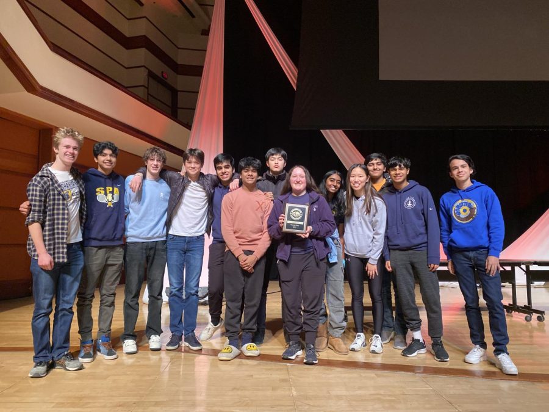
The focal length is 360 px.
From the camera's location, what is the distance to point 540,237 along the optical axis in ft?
17.0

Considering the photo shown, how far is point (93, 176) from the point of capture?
2.32m

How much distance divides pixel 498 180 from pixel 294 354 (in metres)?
5.28

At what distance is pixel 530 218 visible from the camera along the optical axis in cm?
600

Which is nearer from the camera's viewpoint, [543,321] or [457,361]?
[457,361]

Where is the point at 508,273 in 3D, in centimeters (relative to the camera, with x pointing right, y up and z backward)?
(270, -78, -421)

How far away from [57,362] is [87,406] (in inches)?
24.5

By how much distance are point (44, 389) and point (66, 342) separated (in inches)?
13.8

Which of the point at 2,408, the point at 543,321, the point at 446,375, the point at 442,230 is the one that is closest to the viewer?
the point at 2,408

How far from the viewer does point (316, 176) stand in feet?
19.7

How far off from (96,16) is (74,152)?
5.50 meters

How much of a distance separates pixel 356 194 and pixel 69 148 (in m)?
1.87

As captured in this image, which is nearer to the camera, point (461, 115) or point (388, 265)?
point (388, 265)

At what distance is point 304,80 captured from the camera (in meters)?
4.22

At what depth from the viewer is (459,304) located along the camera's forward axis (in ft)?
14.7

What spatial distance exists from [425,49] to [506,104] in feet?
3.51

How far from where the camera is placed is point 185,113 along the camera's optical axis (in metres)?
8.40

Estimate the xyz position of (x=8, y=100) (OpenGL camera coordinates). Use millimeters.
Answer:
(-3062, 1216, -4199)

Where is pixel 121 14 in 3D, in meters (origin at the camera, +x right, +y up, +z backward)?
(-2.96, 3.68, -7.03)

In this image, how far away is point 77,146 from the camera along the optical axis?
85.2 inches

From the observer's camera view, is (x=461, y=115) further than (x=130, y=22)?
No

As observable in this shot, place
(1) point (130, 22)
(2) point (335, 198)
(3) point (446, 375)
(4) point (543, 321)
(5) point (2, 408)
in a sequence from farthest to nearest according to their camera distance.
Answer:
(1) point (130, 22)
(4) point (543, 321)
(2) point (335, 198)
(3) point (446, 375)
(5) point (2, 408)

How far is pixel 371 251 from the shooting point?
8.28 ft
